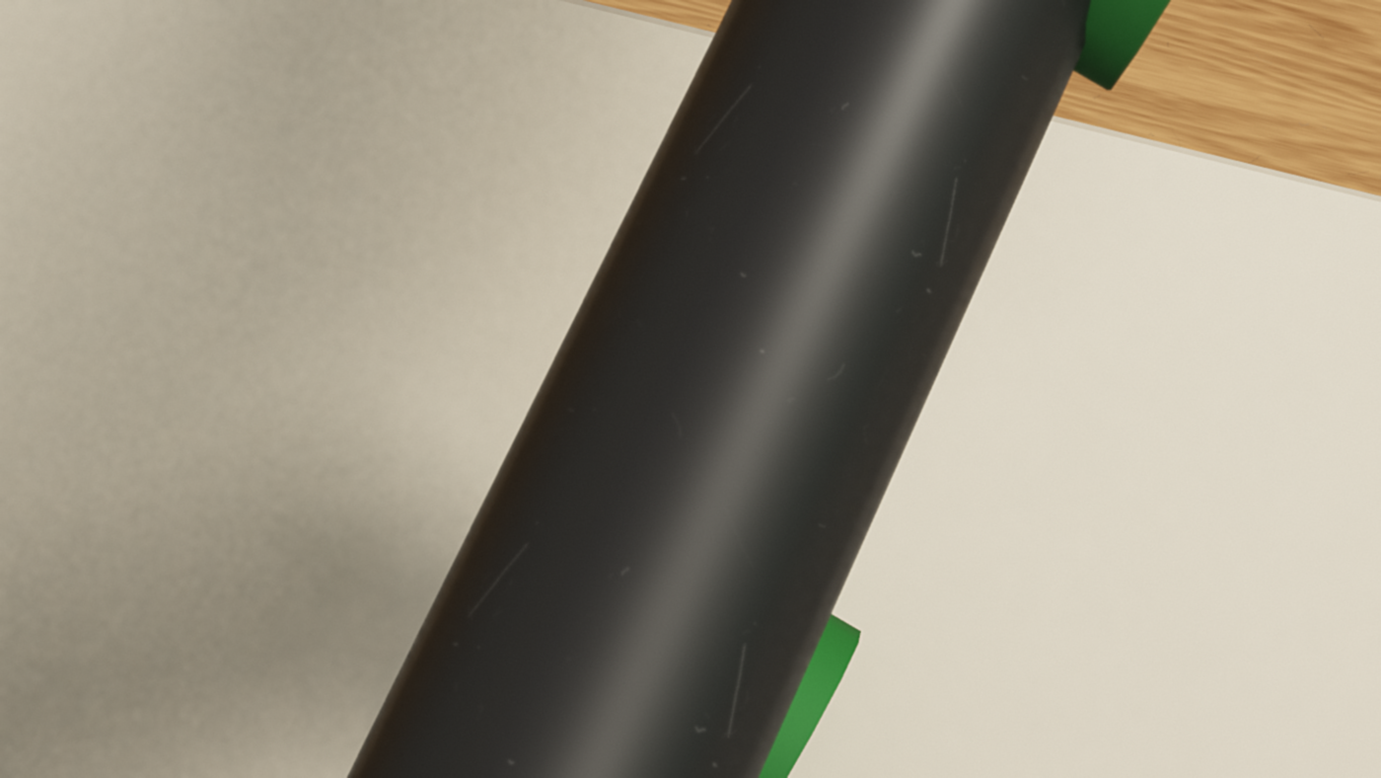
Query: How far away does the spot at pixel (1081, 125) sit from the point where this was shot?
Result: 80.4 cm
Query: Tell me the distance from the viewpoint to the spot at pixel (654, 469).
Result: 35.8 cm
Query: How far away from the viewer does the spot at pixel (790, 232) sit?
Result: 36.9 cm
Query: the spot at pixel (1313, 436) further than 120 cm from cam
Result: no
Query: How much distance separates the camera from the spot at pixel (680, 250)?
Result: 37.1 cm
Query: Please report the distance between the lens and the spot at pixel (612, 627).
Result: 35.1 cm
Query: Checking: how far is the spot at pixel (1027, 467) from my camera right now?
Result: 79.3 cm
